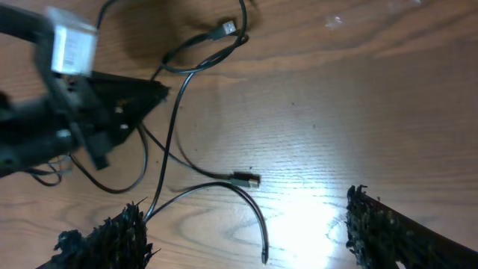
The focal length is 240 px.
I need the distance between the fingertips and the small plug near (244,179).
Answer:
The small plug near (244,179) is 24.5 cm away.
